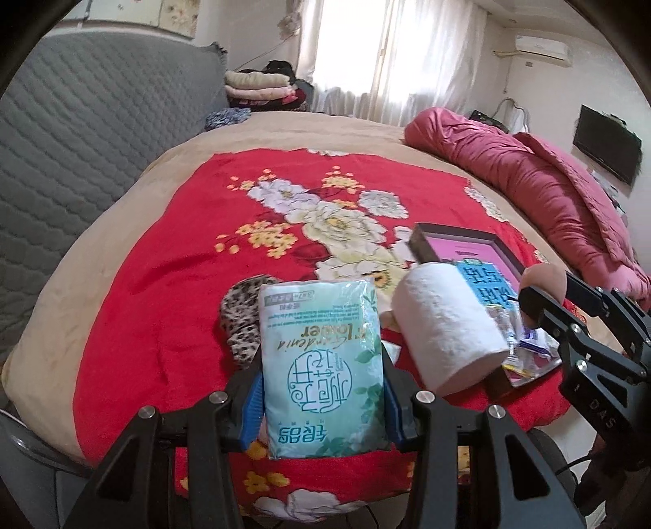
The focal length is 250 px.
What is the distance between the camera and the point at x=352, y=220? Report lengths in centimeters. A rough figure will do. Don't use digits.

forty-four centimetres

Quick sanity check: the point at x=243, y=78 more than 80 centimetres out from the camera? Reply YES or NO.

YES

Find the real distance, not the image one, between the point at x=474, y=317 and the point at x=496, y=384. Report lengths in centimeters. A rough figure will do. Don't use digits.

ten centimetres

What's the distance to the point at x=455, y=388 from the camera position? Report lengths in centimeters. A rough figure will do. Don't use digits.

twenty-one centimetres

How much distance separates the camera from the point at x=486, y=316? Report lengths in centimeters. A rough figure will do. Don't use digits.

twenty-one centimetres

For the log: distance between the point at x=486, y=316 and the point at x=352, y=220? Report lengths in centimeters. A rough figure will do. Don't use digits.

thirty centimetres

The point at x=474, y=317 is less than 16 centimetres from camera, true? Reply YES or NO.

NO

